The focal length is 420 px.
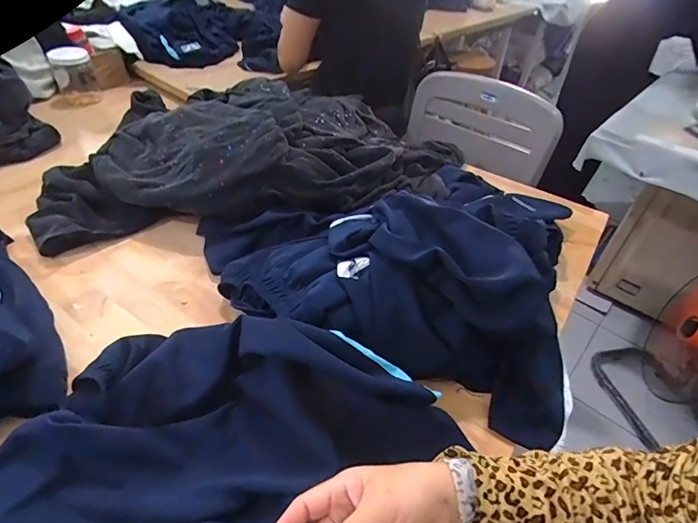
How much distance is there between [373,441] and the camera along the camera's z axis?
1.477 feet

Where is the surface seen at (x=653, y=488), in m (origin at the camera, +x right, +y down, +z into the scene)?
(0.228, 0.170, 0.313)

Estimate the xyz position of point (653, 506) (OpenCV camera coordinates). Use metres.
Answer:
(0.226, 0.182, 0.309)

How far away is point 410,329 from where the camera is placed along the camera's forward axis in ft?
1.666

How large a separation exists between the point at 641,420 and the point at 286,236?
54.11 inches

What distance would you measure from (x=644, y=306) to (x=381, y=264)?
1704mm

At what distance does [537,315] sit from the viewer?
0.507m

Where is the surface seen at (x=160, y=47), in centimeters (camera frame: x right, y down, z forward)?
(-56.2, -63.7, 124.0)

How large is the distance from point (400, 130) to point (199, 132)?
0.584 metres

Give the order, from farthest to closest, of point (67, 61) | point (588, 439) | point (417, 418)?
point (588, 439) → point (67, 61) → point (417, 418)

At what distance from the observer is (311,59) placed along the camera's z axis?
127.8 cm

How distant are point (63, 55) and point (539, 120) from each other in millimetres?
1212

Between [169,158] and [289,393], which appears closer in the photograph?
[289,393]

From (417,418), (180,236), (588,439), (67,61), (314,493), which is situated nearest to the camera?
(314,493)

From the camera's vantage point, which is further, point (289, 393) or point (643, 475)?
point (289, 393)

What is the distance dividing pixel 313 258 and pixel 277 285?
2.41 inches

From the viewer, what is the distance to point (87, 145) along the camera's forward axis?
3.138ft

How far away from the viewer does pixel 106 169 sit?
28.52 inches

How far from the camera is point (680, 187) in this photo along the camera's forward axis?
111.8 cm

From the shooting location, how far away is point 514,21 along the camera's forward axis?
2449 millimetres

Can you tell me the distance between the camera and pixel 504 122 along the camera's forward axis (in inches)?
41.40

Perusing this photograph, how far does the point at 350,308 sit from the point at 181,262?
34.2 cm
